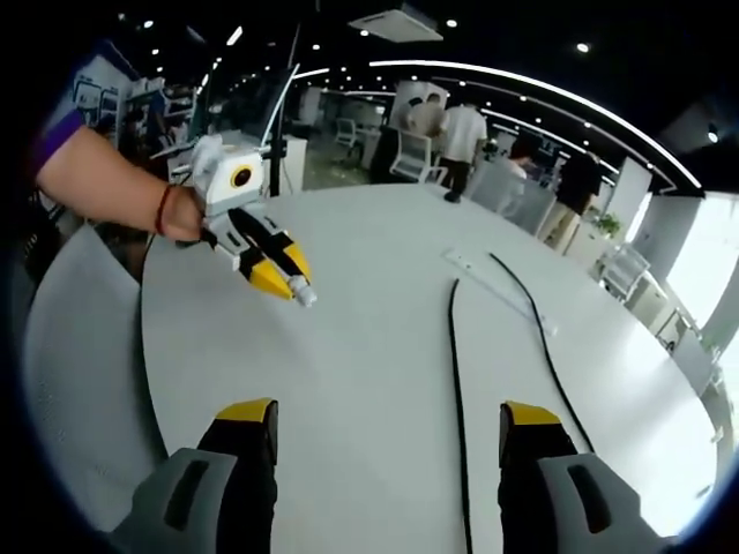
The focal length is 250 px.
Q: What is the depth separation between the spot at (447, 331) and the spot at (435, 286), the farther of the two, in mm? A rough figure will do. Reply in plain English.
A: The spot at (435, 286) sits deeper in the scene than the spot at (447, 331), by 84 millimeters.
Q: Guess how far the spot at (454, 87) is from the lens. (in mm) A rough figure will do. Reply in plain English.
A: The spot at (454, 87) lies at roughly 3631 millimeters from the camera.
Q: Can you tell me which is farther away, the spot at (410, 406) or the spot at (486, 180)? Reply in plain English.
A: Of the spot at (410, 406) and the spot at (486, 180), the camera is farther from the spot at (486, 180).
